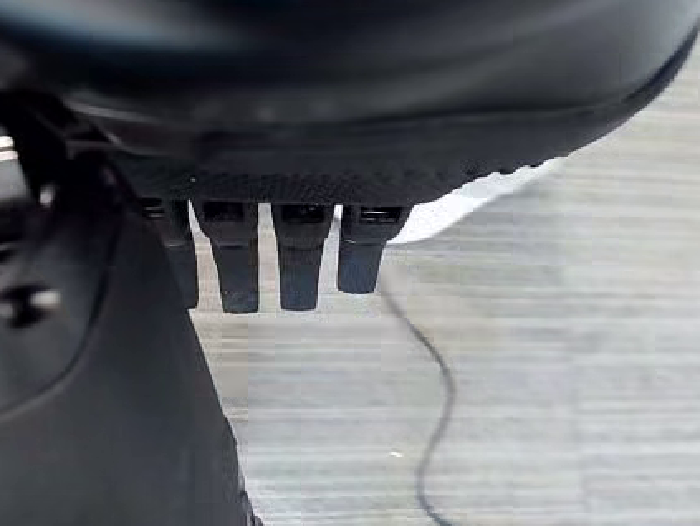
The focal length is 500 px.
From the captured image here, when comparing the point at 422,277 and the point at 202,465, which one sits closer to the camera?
the point at 202,465

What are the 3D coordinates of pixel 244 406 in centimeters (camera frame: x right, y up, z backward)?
(-13.1, -17.6, -60.6)

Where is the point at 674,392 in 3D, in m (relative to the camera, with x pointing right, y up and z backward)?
(0.432, -0.174, -0.721)

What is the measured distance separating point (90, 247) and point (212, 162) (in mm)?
24

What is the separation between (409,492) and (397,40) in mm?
657

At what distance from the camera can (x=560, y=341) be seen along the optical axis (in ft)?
2.29

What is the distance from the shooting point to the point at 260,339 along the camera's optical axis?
2.038 feet

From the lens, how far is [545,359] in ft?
2.27

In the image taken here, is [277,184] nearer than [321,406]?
Yes

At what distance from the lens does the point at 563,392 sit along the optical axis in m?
0.69

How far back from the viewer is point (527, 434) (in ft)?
2.20

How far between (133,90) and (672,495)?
846mm

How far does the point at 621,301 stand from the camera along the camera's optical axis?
2.382 feet

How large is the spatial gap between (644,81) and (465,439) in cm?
64.0

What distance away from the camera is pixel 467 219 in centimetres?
70.0

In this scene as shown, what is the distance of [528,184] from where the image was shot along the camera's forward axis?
727 millimetres

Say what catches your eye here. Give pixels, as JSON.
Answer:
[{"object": "striped floor", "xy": [599, 387]}]
